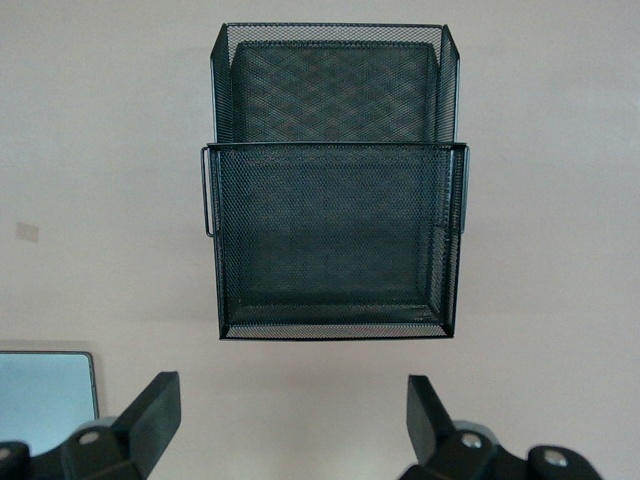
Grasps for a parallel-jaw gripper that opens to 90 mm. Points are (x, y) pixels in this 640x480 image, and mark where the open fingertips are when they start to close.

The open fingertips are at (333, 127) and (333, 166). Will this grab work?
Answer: Yes

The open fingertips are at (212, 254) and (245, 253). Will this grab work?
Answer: Yes

